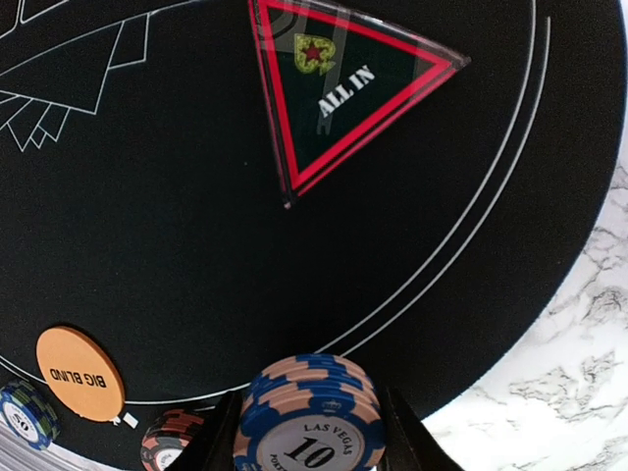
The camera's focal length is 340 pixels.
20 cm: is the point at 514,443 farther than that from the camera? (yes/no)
no
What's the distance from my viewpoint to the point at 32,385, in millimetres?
That's 125 mm.
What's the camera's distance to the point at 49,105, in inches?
Around 3.8 in.
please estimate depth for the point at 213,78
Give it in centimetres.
I'd estimate 9.3 cm.
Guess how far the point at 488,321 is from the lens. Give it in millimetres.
It's about 104 mm away.
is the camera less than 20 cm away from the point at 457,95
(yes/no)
yes
